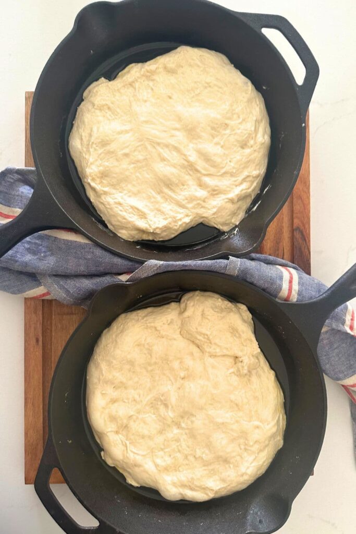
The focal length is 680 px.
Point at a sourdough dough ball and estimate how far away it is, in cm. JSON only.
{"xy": [185, 399], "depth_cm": 79.6}
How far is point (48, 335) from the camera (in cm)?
85.8
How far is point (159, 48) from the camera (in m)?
0.85
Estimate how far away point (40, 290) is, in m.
0.84
